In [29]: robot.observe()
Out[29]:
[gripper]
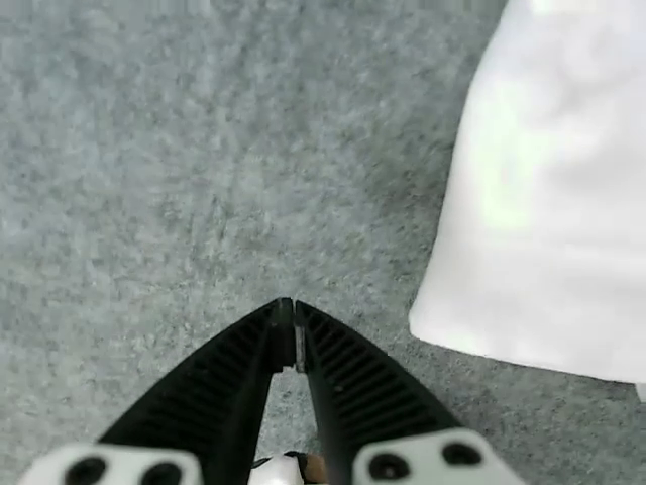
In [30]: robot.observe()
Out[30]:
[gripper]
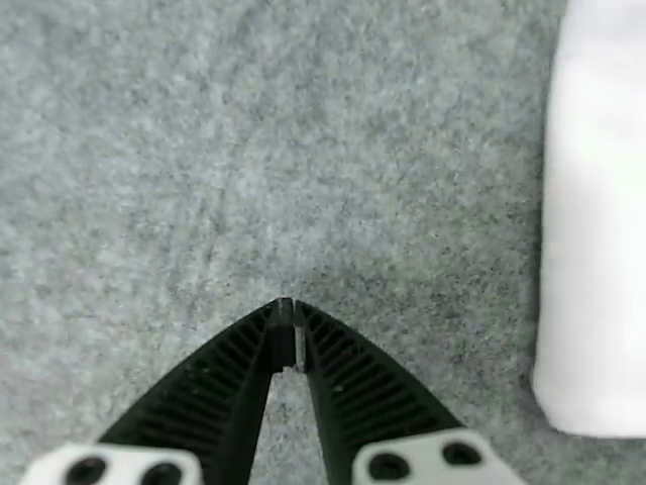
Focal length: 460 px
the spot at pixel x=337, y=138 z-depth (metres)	0.127
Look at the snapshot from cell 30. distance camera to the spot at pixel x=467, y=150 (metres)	0.126
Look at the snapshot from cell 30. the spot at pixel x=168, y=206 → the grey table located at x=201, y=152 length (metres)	0.019
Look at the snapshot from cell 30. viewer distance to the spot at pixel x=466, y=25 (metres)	0.121
